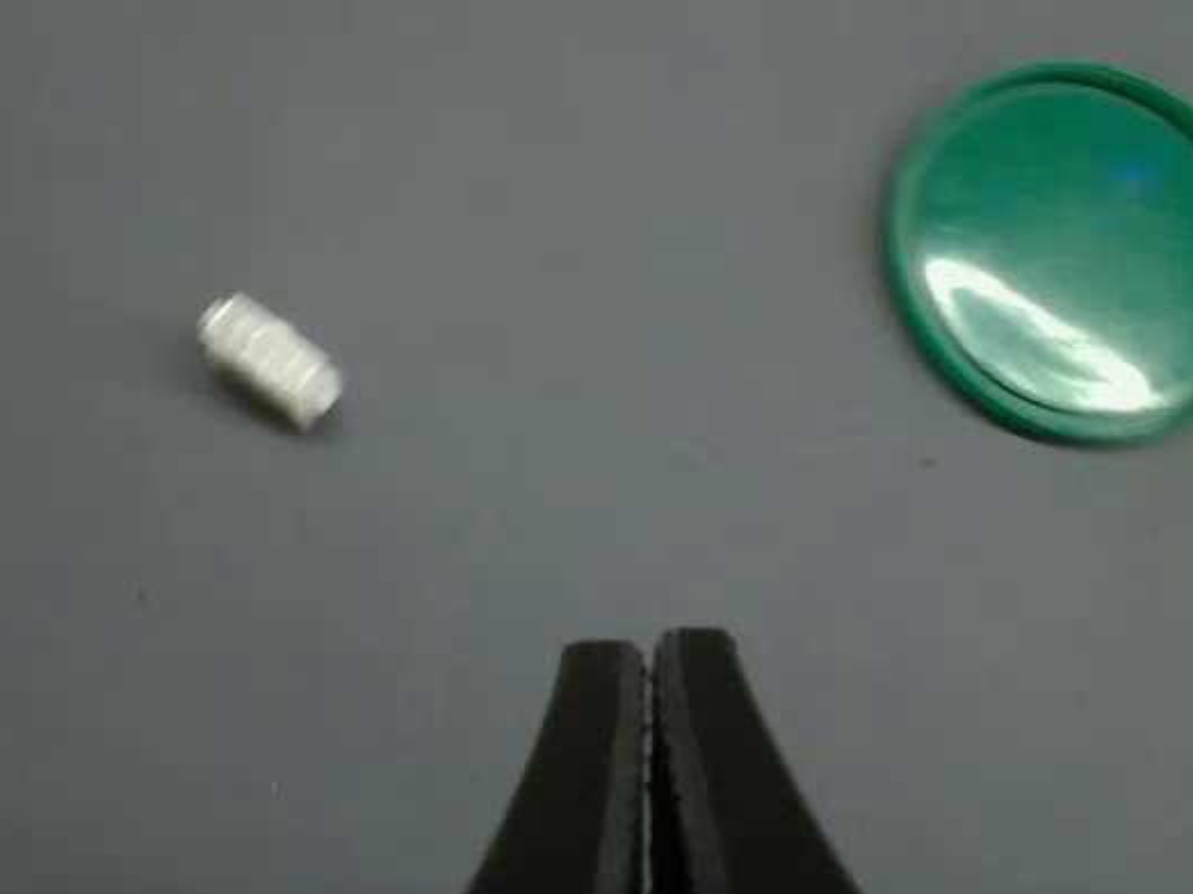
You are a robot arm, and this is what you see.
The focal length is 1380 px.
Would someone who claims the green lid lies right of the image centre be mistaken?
no

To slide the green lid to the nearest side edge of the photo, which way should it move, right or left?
right

